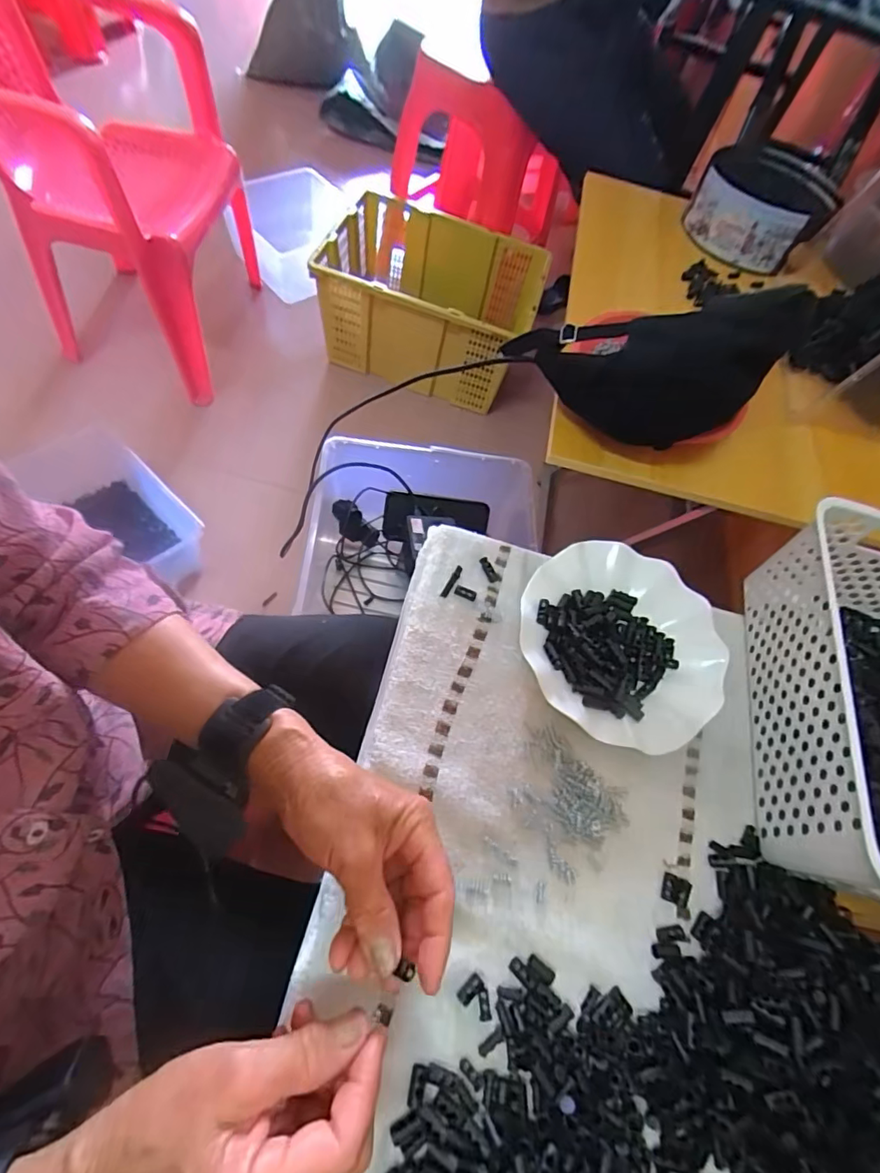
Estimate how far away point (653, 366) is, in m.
0.43
